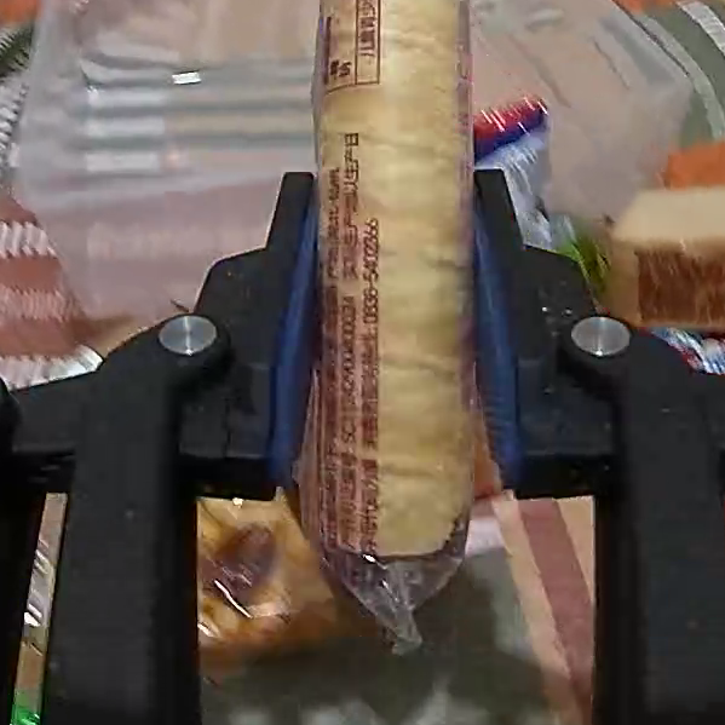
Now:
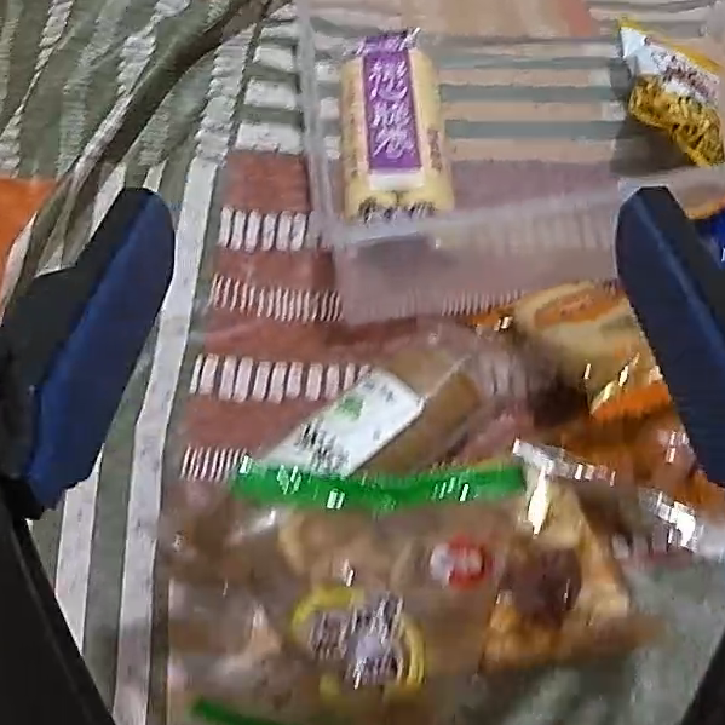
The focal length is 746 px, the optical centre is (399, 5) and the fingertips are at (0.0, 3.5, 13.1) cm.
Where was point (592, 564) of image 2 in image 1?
[290, 545]
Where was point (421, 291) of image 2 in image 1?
[155, 283]
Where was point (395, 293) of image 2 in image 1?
[131, 287]
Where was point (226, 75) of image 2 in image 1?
[3, 101]
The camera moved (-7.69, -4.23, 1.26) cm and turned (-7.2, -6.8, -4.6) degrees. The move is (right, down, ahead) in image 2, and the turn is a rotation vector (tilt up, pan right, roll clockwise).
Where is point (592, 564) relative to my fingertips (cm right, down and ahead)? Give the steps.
Match in image 1: (290, 545)
Lens distortion: too large to triangulate
Estimated depth ≈ 16.8 cm
Right of the camera ≈ 5.7 cm
Down from the camera ≈ 16.5 cm
Offset = (right, down, depth) - fingertips = (5.7, 16.5, 16.8) - (0.0, 3.5, 13.1) = (5.7, 13.0, 3.7) cm
Is that point where the fingertips would close? no
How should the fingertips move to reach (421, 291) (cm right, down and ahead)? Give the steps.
Match in image 1: (155, 283)
Lens distortion: too large to triangulate
Estimated depth ≈ 25.5 cm
Right of the camera ≈ 0.8 cm
Down from the camera ≈ 10.3 cm
Offset = (right, down, depth) - fingertips = (0.8, 10.3, 25.5) - (0.0, 3.5, 13.1) = (0.8, 6.8, 12.4) cm
Is that point where the fingertips would close? no
